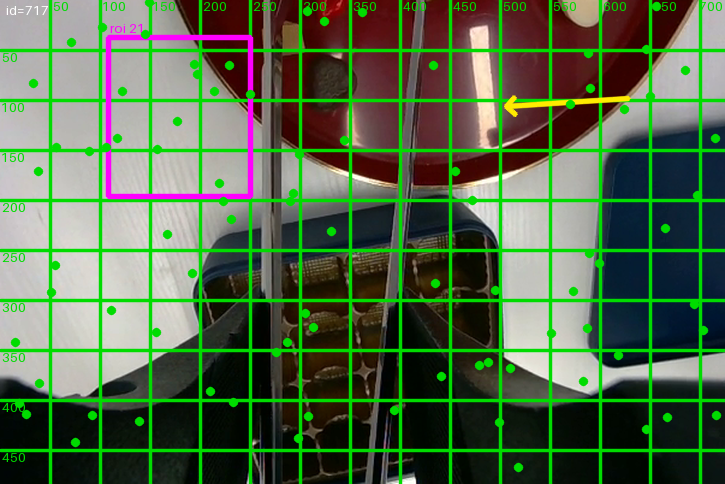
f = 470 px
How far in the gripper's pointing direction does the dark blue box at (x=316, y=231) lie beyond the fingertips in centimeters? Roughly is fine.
11 centimetres
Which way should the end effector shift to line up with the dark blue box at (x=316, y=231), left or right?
left
